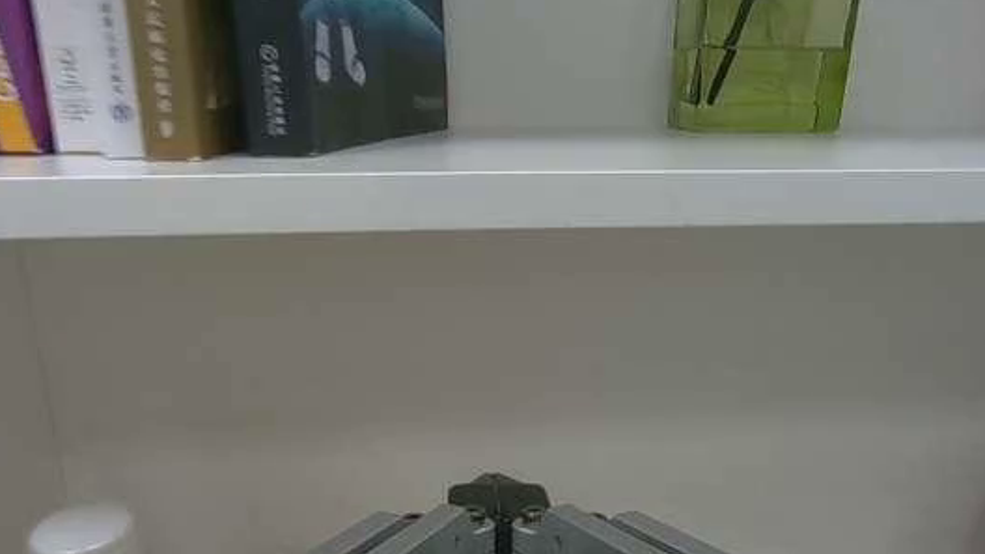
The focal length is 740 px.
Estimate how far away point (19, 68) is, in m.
0.257
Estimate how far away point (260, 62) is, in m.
0.249
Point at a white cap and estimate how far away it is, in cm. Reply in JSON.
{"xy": [84, 551], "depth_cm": 27.7}
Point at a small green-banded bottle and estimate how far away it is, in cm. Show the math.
Position in the image: (763, 27)
Edge pixels: (678, 16), (855, 27)
Size in pixels = sqrt((855 - 678)**2 + (27 - 16)**2) = 177 px
Physical size ~ 9.7 cm
Distance = focal length * physical size / size in pixels = 740 * 9.7 / 177 = 40.6 cm
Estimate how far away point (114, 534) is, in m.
0.286
